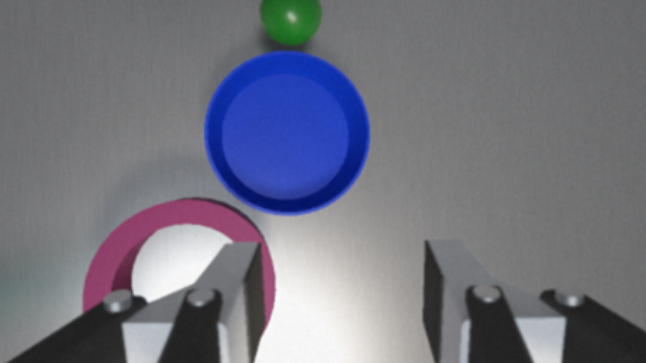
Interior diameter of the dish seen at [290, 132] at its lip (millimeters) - 103 millimetres
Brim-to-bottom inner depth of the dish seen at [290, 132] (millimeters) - 24 millimetres
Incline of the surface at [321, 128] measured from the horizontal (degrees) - 0°
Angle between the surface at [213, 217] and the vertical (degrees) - 90°
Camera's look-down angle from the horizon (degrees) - 80°
